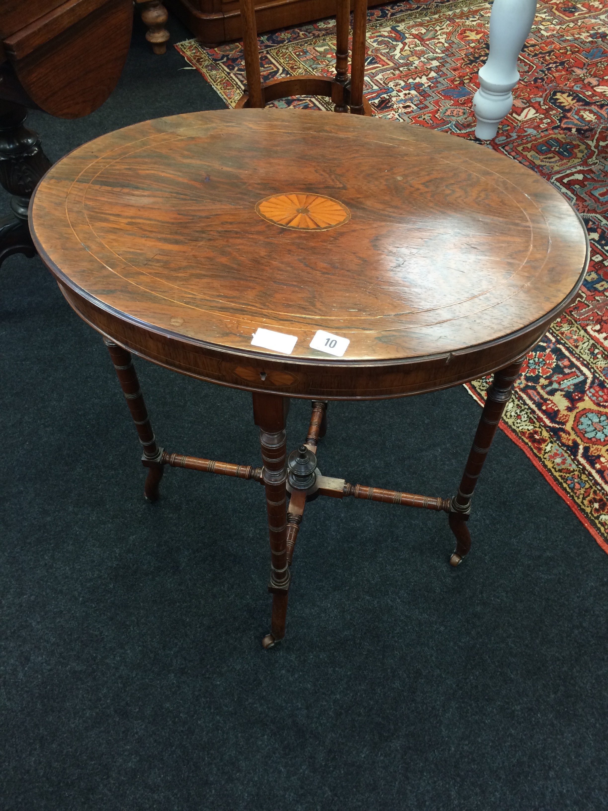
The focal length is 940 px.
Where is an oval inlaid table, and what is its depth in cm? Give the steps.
Position in the image: (310, 280)
Edges: (34, 239), (557, 312)
Apparent size = sqrt((557 - 34)^2 + (312 - 239)^2) = 528 px
Real size: about 82.7 cm
Distance = focal length * real size / apparent size = 940 * 82.7 / 528 = 147.2 cm
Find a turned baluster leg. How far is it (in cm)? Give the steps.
Position in the image: (275, 501)
Edges: (270, 394), (277, 640)
Apparent size = sqrt((277 - 270)^2 + (640 - 394)^2) = 246 px
Real size: about 39.5 cm
Distance = focal length * real size / apparent size = 940 * 39.5 / 246 = 150.9 cm
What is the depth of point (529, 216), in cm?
153.8
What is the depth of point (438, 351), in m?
1.303
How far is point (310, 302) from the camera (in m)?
1.368
